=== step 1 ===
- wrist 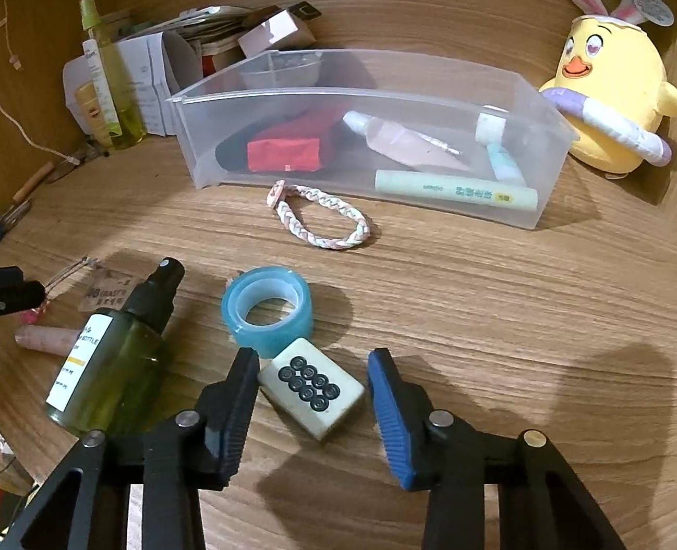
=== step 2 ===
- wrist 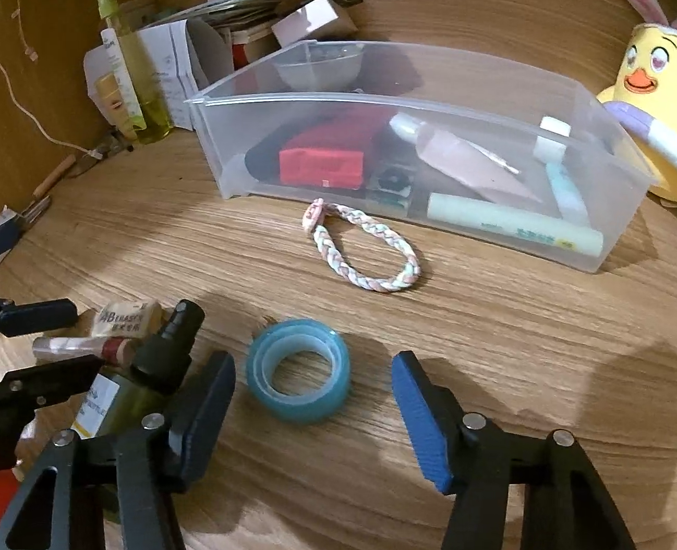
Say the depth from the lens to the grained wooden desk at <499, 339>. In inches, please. 5.2
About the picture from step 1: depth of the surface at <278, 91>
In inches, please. 6.3
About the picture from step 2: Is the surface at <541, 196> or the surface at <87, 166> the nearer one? surface at <541, 196>
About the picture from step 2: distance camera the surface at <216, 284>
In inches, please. 6.5
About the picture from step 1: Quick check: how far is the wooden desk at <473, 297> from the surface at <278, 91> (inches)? 6.1
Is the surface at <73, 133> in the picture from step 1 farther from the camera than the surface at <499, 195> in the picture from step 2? yes
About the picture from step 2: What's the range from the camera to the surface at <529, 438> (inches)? 2.8
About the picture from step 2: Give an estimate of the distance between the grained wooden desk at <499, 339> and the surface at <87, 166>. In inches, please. 18.5
